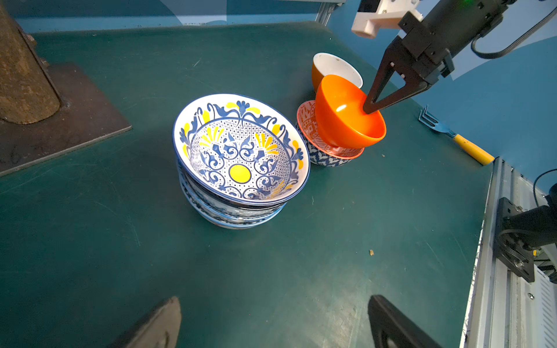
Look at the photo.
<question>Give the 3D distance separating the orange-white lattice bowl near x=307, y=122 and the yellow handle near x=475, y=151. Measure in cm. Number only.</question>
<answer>49.2</answer>
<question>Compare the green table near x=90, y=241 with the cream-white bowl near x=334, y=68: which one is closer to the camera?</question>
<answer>green table</answer>
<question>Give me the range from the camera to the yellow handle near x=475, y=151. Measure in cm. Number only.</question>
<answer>49.1</answer>
